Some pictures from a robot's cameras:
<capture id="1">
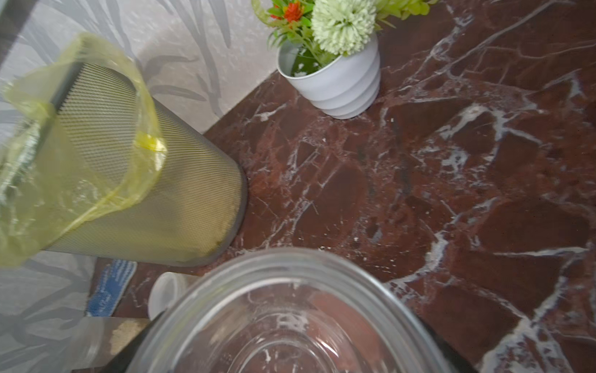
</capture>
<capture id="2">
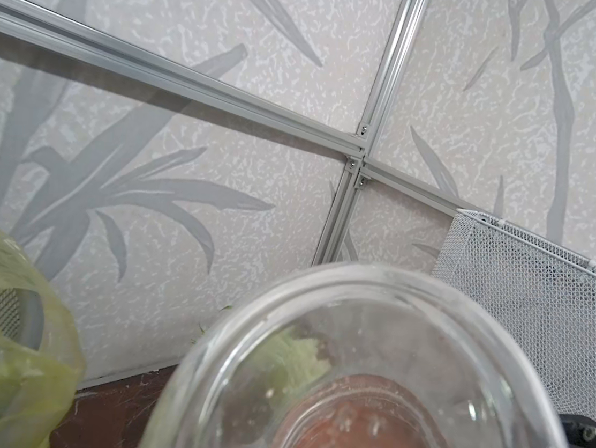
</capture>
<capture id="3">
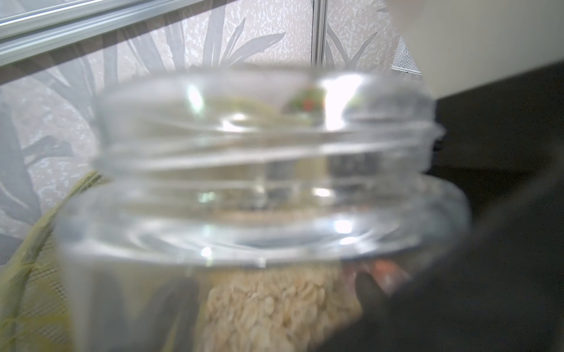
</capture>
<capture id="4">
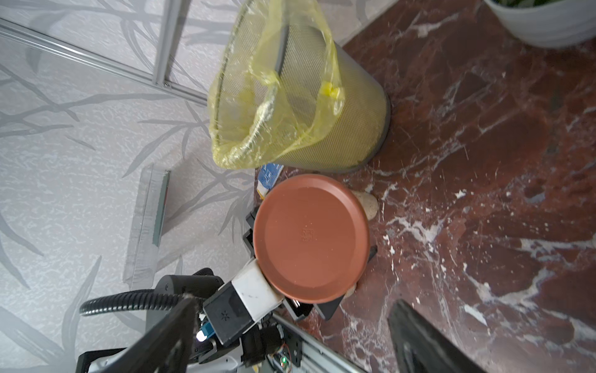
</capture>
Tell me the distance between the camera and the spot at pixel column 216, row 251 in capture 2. 61.0 centimeters
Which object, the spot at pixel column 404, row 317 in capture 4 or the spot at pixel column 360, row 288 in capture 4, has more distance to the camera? the spot at pixel column 360, row 288 in capture 4
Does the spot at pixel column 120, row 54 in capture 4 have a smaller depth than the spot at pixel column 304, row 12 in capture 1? no
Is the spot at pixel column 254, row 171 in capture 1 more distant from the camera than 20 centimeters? yes
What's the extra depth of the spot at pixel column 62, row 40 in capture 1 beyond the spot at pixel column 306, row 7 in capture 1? 16.1 centimeters
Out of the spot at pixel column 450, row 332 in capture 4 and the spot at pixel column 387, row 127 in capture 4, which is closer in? the spot at pixel column 450, row 332 in capture 4
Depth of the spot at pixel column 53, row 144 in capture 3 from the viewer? 28.2 centimeters
